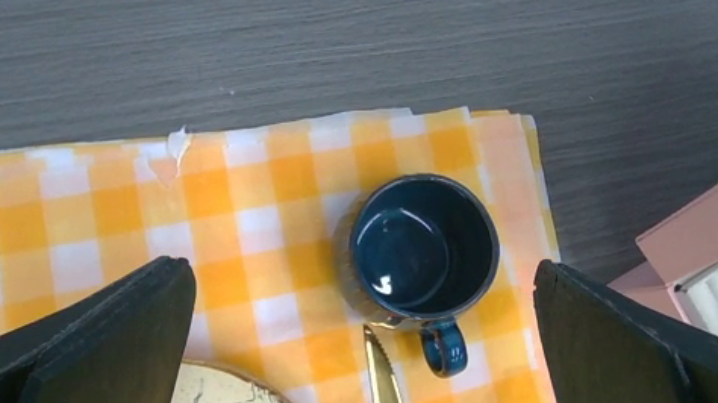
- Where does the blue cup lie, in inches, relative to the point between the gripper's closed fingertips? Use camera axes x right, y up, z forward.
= [1.2, -0.3, 8.0]
